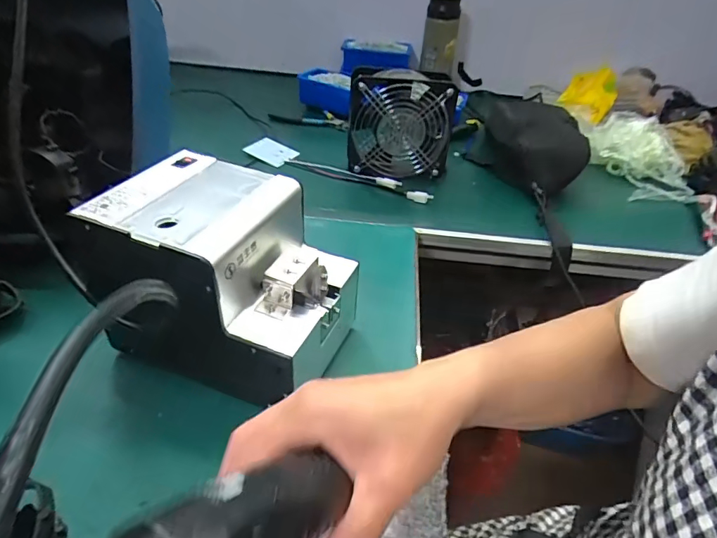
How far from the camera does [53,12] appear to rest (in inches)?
19.31

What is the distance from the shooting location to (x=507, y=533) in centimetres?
50.5

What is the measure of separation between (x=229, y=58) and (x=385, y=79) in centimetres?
90.4

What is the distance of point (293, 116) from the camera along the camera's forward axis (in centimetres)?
90.3

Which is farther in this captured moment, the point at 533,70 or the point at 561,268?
the point at 533,70

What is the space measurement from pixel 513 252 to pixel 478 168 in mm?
198

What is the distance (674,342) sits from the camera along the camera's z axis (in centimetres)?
26.8

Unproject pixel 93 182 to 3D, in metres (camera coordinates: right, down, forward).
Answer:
(-0.258, -0.085, 0.469)

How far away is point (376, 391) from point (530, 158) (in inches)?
22.62

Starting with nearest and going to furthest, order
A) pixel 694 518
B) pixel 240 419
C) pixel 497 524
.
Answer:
pixel 694 518, pixel 240 419, pixel 497 524

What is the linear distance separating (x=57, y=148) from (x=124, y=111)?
7.0 cm

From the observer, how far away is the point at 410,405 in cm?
22.2

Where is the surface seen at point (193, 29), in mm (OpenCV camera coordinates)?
(-458, -665, 1323)

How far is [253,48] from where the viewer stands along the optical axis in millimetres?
1253

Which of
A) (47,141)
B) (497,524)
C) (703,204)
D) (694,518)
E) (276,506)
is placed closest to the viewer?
(276,506)

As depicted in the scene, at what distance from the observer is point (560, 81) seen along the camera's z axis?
1013 mm

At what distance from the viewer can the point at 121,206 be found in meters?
0.343

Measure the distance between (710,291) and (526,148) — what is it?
0.467 meters

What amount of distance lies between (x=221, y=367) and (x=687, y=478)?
0.990ft

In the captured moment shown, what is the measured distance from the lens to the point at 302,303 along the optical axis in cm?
36.5

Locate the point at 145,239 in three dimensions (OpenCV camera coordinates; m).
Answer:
(-0.142, -0.020, 0.320)

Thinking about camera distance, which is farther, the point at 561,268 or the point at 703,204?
the point at 703,204

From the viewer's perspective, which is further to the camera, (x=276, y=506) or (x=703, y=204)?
(x=703, y=204)
